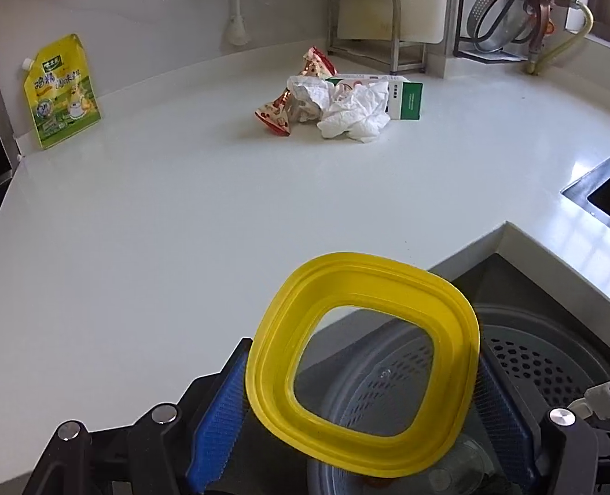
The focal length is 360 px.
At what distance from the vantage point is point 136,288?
240 mm

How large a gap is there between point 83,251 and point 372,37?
57.9cm

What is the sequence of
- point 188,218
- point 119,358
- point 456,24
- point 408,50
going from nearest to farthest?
point 119,358 → point 188,218 → point 456,24 → point 408,50

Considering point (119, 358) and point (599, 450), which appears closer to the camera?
point (599, 450)

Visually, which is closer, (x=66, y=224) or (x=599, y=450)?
(x=599, y=450)

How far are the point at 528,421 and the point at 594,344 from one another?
0.26 metres

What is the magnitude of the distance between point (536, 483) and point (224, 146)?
15.86 inches

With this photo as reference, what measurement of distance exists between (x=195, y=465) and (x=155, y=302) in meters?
0.18

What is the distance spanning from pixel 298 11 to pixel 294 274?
697 mm

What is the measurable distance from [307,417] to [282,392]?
12 mm

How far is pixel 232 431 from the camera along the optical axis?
9.3 centimetres

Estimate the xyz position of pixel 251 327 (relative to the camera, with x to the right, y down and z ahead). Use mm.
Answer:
(-33, 48, 210)

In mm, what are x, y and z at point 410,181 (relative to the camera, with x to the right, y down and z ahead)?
(95, -61, 310)

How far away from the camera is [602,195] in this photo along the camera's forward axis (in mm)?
306

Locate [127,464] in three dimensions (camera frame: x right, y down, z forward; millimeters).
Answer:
(-45, 50, 66)

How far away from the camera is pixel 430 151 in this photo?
1.153 ft

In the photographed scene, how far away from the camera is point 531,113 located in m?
0.45

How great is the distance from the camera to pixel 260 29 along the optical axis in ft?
2.00

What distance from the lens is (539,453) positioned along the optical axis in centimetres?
5.7

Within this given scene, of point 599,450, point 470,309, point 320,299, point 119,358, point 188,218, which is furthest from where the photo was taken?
point 188,218

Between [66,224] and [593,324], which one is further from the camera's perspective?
[66,224]

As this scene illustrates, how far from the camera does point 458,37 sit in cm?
51.3

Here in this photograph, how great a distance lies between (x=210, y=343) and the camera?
0.667 feet
